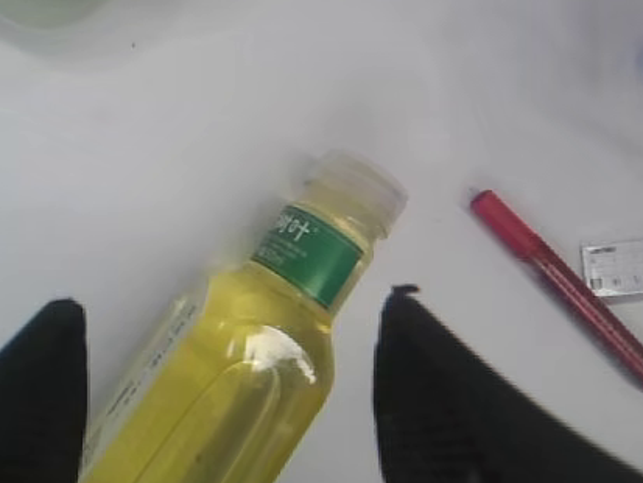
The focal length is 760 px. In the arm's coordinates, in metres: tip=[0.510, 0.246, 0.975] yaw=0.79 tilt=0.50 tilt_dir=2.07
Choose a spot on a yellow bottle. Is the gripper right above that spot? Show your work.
Yellow bottle: pixel (218, 394)
Spot straight below the gripper: (147, 274)
Offset right in the picture ≈ 0.023 m
Offset up in the picture ≈ -0.040 m
Picture right, in the arm's axes = (cos(yaw), sin(yaw)) = (cos(0.79), sin(0.79)) = (0.704, 0.710)
Picture up, in the arm's axes = (-sin(yaw), cos(yaw)) = (-0.710, 0.704)
Move = offset right × picture right + offset up × picture up = 0.023 × (0.704, 0.710) + (-0.040) × (-0.710, 0.704) = (0.045, -0.012) m
Target = tip + move = (0.510, 0.246) + (0.045, -0.012) = (0.555, 0.234) m
Distance to move = √(0.045² + (-0.012)²) = 0.047 m
Lined up (within 0.02 m)? 0.047 ≥ 0.02, so no
